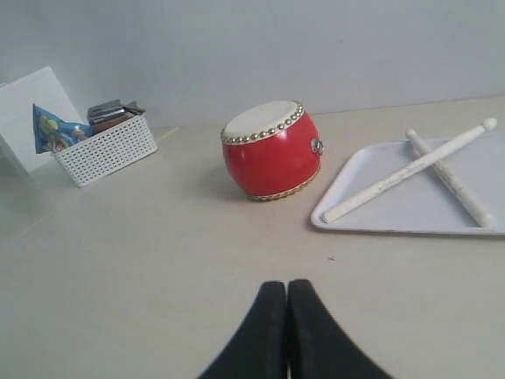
1. Planning a pinch grasp: is the drum near [271, 143] narrower than the 70 mm finger gap? Return a boolean.
False
2. Between the drumstick near [464, 139] and the drum near [271, 143], what's the distance? A rough figure will do. Tell me briefly.
235 mm
3. How far does the camera sit from the drumstick near [464, 139]? A rough figure will do. Tell me briefly.
514 mm, roughly.
